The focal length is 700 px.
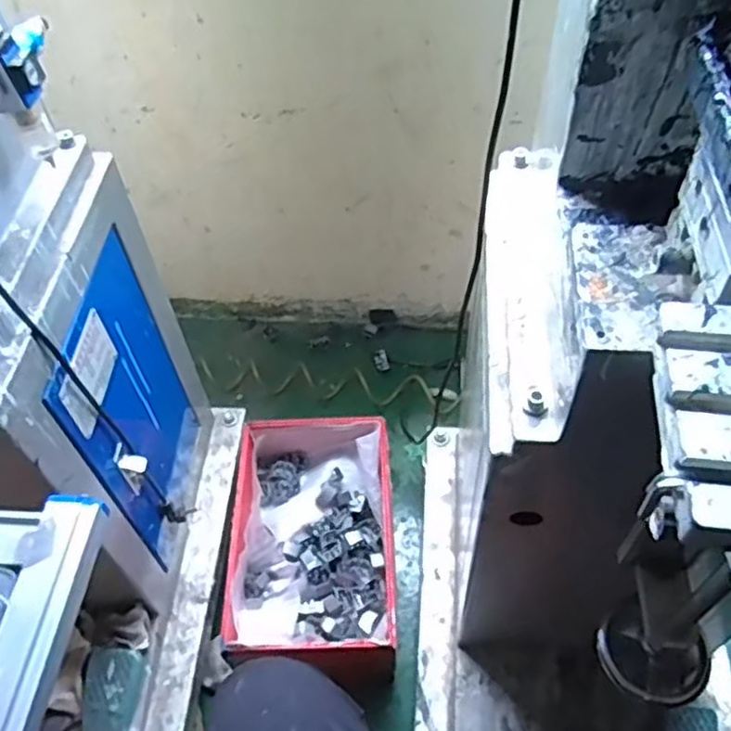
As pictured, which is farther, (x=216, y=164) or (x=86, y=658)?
(x=216, y=164)

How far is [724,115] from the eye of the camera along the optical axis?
1.248 feet

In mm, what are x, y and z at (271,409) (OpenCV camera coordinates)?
(-189, 89, 1407)

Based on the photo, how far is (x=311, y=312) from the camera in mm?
1496

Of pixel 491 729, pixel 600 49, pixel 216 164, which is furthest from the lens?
pixel 216 164

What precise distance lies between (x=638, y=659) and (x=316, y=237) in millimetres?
927

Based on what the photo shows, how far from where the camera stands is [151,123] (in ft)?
3.737

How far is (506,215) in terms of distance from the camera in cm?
69.8

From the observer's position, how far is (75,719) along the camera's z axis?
92.2 centimetres

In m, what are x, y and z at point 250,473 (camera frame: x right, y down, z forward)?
(-0.186, 0.176, 1.138)

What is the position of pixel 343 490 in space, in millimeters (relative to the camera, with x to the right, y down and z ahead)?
(-36, 207, 1164)

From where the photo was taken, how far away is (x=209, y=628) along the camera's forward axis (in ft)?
3.428

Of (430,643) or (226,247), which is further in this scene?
(226,247)

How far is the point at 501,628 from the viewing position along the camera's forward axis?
0.961 meters

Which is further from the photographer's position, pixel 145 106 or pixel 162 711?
pixel 145 106

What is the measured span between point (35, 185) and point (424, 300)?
86.4 centimetres

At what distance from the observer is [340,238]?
4.327 feet

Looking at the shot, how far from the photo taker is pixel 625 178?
21.84 inches

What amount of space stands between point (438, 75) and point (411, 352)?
56.5cm

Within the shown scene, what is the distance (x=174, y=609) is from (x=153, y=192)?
2.320 ft

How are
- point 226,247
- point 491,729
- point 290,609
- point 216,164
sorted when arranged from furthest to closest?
point 226,247, point 216,164, point 290,609, point 491,729

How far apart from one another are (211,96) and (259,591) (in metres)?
0.767

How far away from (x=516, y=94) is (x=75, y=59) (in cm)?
66.5
